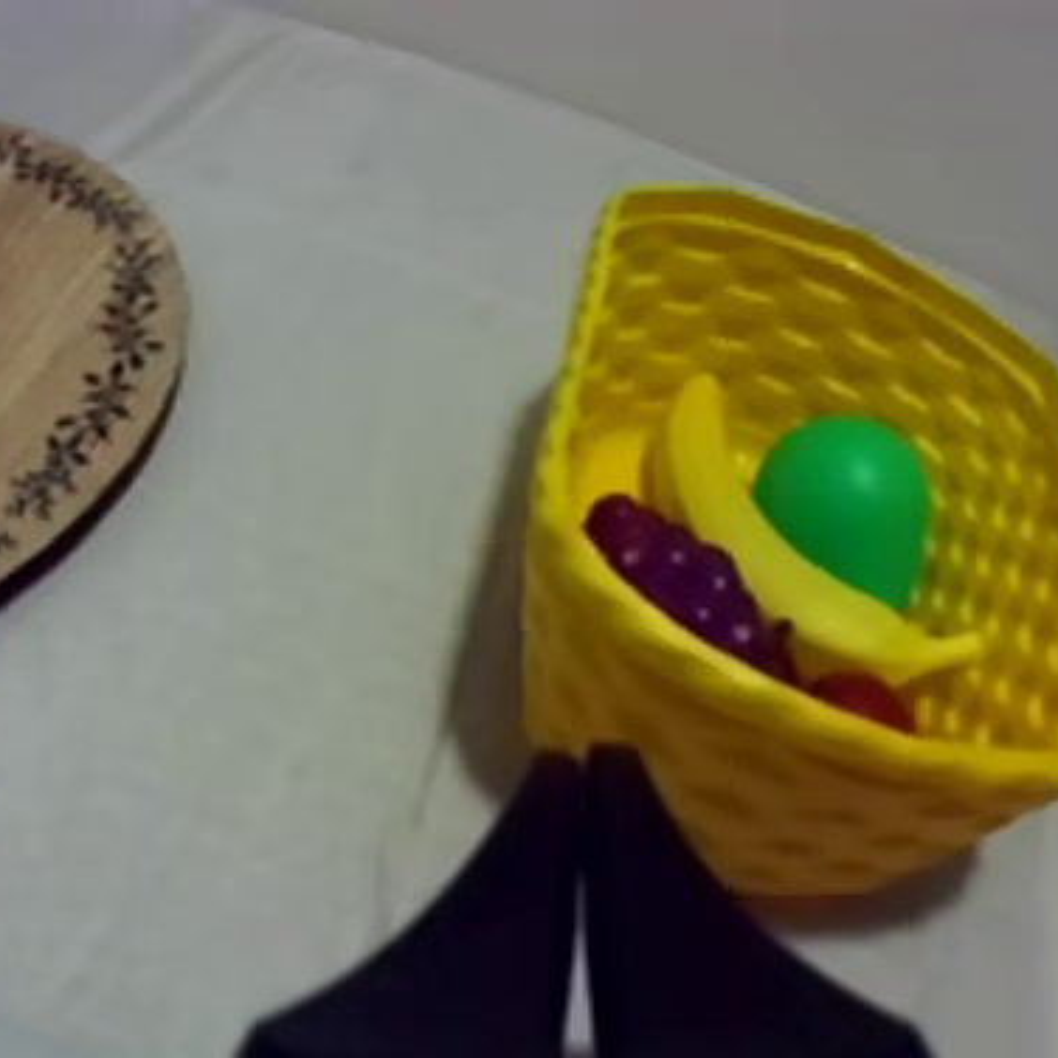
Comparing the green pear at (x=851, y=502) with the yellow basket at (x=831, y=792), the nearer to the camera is the yellow basket.
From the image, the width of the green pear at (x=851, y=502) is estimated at 6.4 centimetres.
